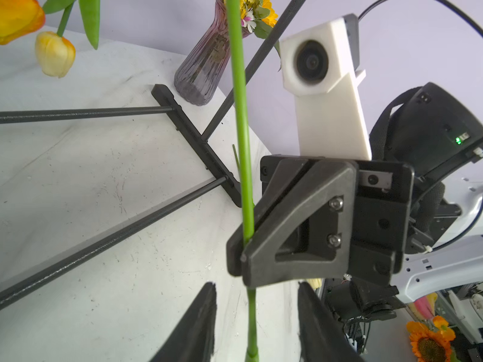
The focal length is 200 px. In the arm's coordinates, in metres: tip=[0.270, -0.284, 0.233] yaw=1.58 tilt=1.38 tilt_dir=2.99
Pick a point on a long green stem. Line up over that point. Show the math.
Long green stem: pixel (234, 29)
Where the gripper would land: (259, 293)
Offset right in the picture ≈ -0.063 m
Offset up in the picture ≈ 0.045 m
Picture right, in the arm's axes = (cos(yaw), sin(yaw)) = (cos(1.58), sin(1.58)) = (-0.009, 1.000)
Picture up, in the arm's axes = (-sin(yaw), cos(yaw)) = (-1.000, -0.009)
Move = offset right · picture right + offset up · picture up = -0.063 · (-0.009, 1.000) + 0.045 · (-1.000, -0.009) = (-0.044, -0.063) m
New position = tip + move = (0.270, -0.284) + (-0.044, -0.063) = (0.226, -0.347) m
Distance to move = √((-0.044)² + (-0.063)²) = 0.077 m
Lined up before the move (within 0.02 m)? 0.077 ≥ 0.02, so no
